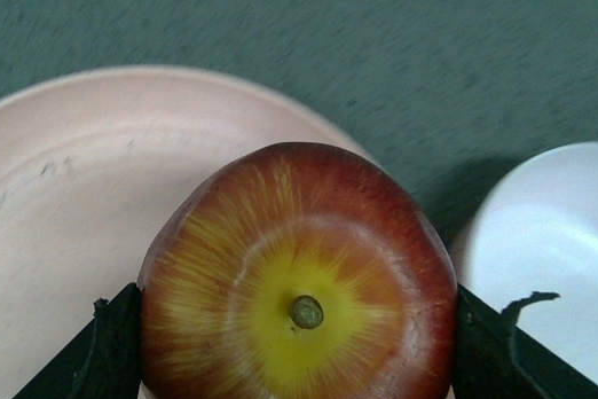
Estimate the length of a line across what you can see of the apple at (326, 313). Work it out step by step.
True size: about 6.3 cm
Endpoints: (142, 313), (454, 313)
Size in pixels = 454 - 142 = 312 px
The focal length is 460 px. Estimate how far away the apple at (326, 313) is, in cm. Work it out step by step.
Depth = focal length * true size / size in pixels = 460 * 6.3 / 312 = 9.3 cm
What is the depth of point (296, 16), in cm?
24.0
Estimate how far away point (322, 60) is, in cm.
23.2
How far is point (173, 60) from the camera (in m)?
0.224
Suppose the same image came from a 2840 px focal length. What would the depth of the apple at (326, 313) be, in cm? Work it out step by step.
Depth = focal length * true size / size in pixels = 2840 * 6.3 / 312 = 57.3 cm
